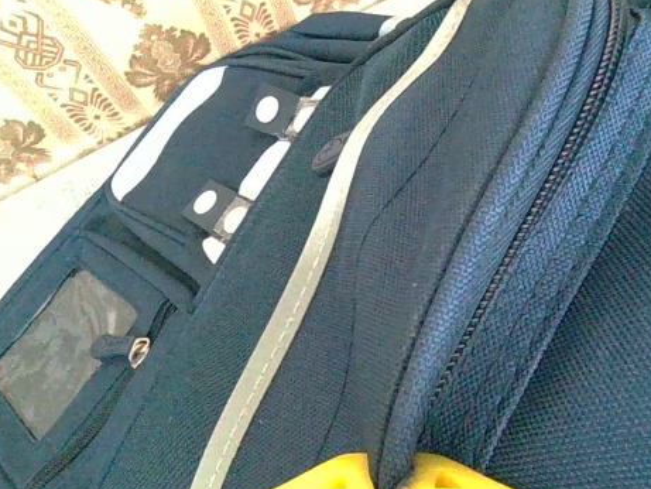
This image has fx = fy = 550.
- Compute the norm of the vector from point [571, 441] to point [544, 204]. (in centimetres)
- Close to 3.8 cm.
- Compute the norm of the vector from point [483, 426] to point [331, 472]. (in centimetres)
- Close to 2.6 cm.
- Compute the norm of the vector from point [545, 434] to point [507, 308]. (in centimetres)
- Close to 2.1 cm.
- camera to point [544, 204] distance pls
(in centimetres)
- Maybe 8.8 cm.
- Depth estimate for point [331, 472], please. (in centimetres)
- Looks like 8.1 cm.
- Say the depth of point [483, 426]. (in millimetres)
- About 86 mm from the camera.
